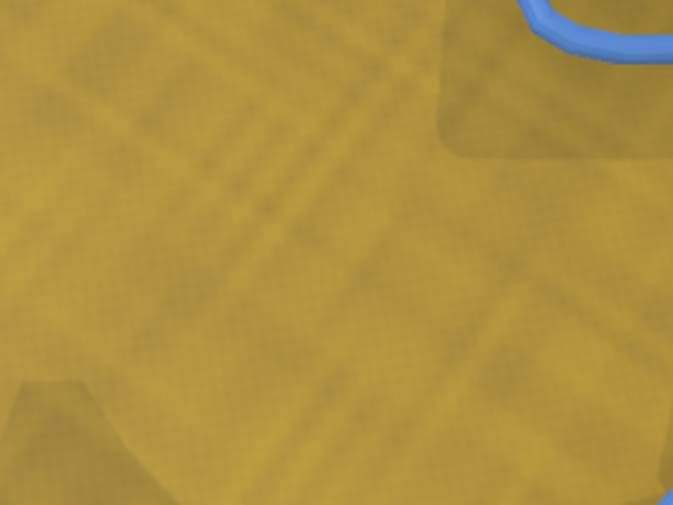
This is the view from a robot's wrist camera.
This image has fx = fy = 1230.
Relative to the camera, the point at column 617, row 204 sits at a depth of 14.7 cm.
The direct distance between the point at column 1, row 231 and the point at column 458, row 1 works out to 6.2 cm.
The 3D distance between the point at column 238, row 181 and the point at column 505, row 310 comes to 3.4 cm.
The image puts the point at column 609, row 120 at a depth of 15.0 cm.
